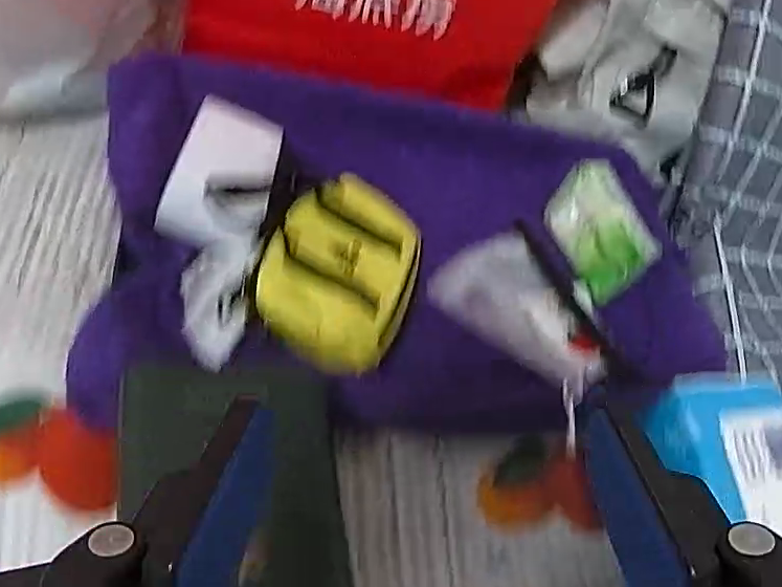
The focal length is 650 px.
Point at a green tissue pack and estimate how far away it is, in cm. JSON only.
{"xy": [599, 230], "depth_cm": 38.8}
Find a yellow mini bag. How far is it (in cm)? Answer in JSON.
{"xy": [337, 272], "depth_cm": 30.4}
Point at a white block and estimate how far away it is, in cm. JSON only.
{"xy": [217, 161], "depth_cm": 30.1}
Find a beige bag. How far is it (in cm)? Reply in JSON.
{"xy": [609, 57], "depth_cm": 44.5}
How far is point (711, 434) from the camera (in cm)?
29.2
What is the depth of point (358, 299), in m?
0.30
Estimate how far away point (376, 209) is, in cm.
34.6
